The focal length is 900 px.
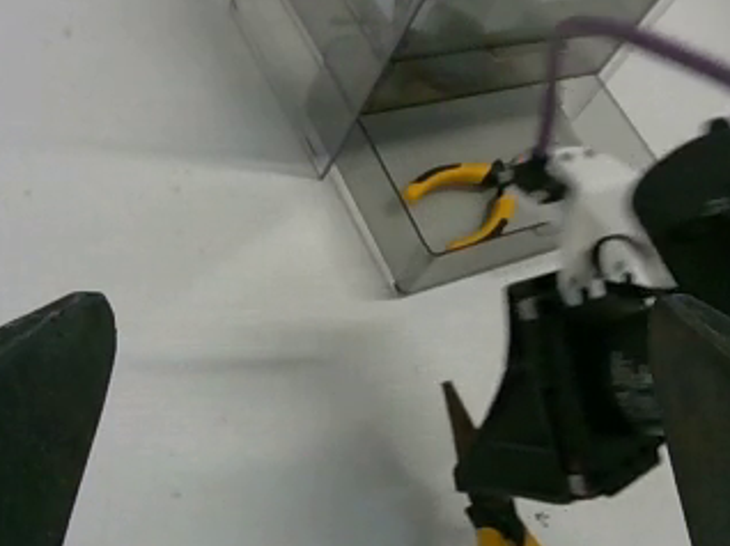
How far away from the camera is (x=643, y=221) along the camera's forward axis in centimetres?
30.5

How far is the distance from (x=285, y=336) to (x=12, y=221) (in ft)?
0.521

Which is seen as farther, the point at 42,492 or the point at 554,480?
the point at 554,480

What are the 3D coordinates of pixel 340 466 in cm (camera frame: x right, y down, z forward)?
(-1.2, 10.1, 48.1)

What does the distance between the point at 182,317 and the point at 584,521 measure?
0.834 feet

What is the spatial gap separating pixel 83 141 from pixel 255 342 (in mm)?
159

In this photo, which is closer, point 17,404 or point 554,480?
point 17,404

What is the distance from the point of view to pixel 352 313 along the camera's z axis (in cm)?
53.7

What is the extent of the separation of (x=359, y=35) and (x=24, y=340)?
1.364 feet

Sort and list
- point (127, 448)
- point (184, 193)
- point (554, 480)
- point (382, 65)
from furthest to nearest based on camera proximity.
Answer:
point (184, 193), point (382, 65), point (127, 448), point (554, 480)

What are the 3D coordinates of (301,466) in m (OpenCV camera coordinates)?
(-0.032, 0.099, 0.473)

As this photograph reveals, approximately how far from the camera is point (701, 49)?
0.856 meters

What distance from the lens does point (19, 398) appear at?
12.0 centimetres

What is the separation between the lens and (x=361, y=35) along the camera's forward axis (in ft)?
1.663

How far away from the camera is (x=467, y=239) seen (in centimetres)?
56.4

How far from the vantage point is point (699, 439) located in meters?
0.125

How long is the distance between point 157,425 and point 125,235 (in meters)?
0.113

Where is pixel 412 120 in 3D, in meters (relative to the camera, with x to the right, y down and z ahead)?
(0.034, -0.111, 0.643)

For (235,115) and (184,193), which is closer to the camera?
(184,193)

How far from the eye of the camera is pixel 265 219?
0.550m

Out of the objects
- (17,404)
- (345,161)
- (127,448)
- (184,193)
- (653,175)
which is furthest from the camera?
(345,161)

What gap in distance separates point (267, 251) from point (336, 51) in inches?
4.98

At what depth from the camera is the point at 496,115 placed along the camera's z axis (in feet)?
2.228
